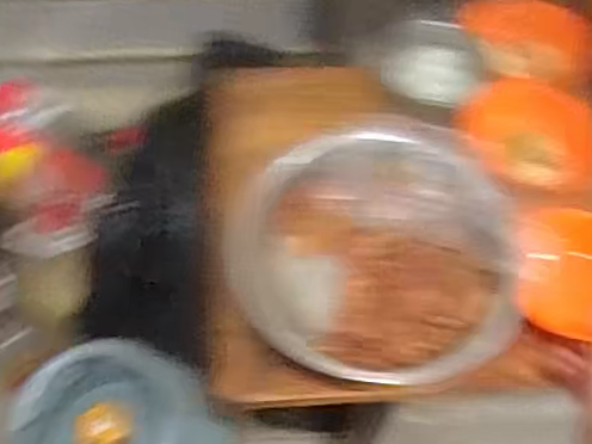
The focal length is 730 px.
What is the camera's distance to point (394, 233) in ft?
2.588

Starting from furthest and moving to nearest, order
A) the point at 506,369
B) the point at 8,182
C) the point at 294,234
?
the point at 8,182 > the point at 294,234 > the point at 506,369

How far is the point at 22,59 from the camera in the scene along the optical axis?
1.298 meters

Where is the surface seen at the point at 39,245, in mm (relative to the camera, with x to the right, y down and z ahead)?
(-460, 42, 1314)

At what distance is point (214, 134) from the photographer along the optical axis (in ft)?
3.132

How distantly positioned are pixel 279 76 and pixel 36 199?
58.6 cm

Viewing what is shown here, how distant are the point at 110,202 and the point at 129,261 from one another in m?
0.115

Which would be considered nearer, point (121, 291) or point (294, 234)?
point (294, 234)

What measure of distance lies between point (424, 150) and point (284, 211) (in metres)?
0.167

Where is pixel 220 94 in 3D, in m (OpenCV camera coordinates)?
(-0.100, -0.167, 0.958)

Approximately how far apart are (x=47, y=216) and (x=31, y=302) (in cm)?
15.8

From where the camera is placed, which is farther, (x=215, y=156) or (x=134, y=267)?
(x=134, y=267)

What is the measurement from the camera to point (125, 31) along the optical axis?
1359 mm

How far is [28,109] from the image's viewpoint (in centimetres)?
131.3

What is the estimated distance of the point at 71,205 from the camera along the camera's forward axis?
4.309ft

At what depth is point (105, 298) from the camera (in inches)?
53.02

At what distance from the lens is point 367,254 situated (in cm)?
78.9

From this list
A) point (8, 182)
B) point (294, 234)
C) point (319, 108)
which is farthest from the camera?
point (8, 182)

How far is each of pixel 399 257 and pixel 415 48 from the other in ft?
0.867

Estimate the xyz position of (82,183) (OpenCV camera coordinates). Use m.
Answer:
(-0.384, -0.070, 1.316)

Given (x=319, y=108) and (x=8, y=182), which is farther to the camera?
(x=8, y=182)

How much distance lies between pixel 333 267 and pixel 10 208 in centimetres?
73.9

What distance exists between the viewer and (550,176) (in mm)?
834
